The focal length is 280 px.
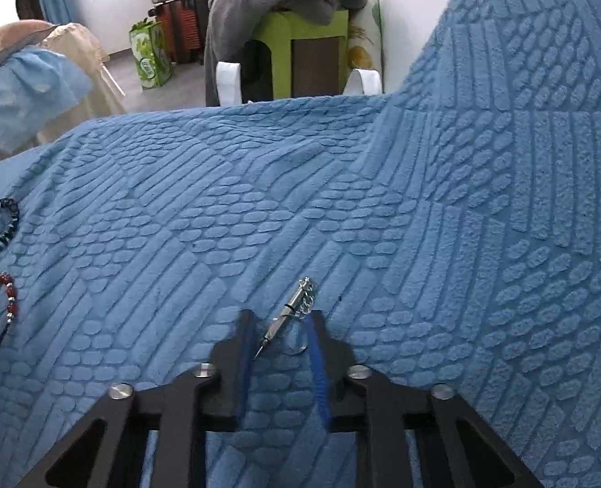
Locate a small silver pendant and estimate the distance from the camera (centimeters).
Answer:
(287, 314), 12.8 centimeters

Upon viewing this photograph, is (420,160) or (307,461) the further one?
(420,160)

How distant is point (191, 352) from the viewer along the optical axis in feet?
0.373

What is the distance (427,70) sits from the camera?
0.158 m

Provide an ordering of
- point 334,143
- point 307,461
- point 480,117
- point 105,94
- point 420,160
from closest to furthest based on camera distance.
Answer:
point 307,461 < point 480,117 < point 420,160 < point 334,143 < point 105,94

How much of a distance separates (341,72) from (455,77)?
55.8 centimetres

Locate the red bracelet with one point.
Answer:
[7,296]

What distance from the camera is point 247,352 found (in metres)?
0.091

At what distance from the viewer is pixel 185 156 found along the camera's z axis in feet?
0.600

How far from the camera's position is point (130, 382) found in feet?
0.327

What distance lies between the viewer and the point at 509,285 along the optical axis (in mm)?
102

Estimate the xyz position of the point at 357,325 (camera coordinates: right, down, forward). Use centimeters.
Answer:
(2.8, 3.9, 12.9)

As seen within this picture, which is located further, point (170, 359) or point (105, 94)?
point (105, 94)

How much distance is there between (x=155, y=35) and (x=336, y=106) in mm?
1322

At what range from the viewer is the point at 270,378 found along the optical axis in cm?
11.2

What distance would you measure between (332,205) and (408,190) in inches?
2.03

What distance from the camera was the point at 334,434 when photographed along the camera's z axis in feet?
0.325

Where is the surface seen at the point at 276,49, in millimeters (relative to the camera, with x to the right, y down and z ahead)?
(-39, -388, 452)

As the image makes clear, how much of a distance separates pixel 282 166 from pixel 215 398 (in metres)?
0.150
